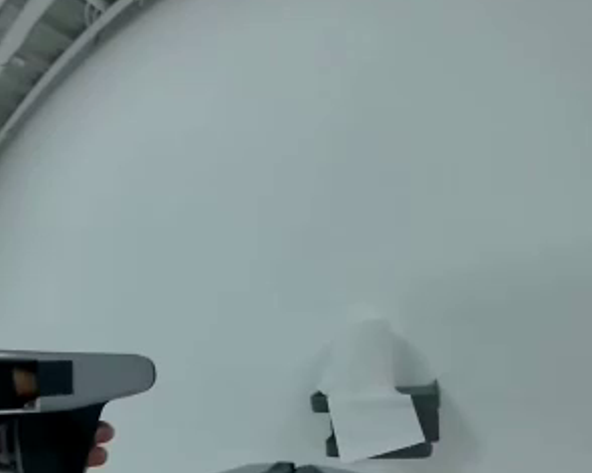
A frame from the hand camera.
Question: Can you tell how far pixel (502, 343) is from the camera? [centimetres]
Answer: 37.3

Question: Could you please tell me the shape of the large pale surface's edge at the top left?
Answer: Curved, like an arc.

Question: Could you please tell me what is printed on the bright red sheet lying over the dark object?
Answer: The sheet is white, not red, and looks blank.

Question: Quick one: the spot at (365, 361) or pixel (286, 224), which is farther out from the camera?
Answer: pixel (286, 224)

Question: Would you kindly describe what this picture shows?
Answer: A large, pale, smooth surface with a curved edge holds a dark object with a white piece lying over it, while part of a grey and black device and some fingertips show at the lower left.

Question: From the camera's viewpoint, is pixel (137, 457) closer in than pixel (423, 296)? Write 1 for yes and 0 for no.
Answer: 0

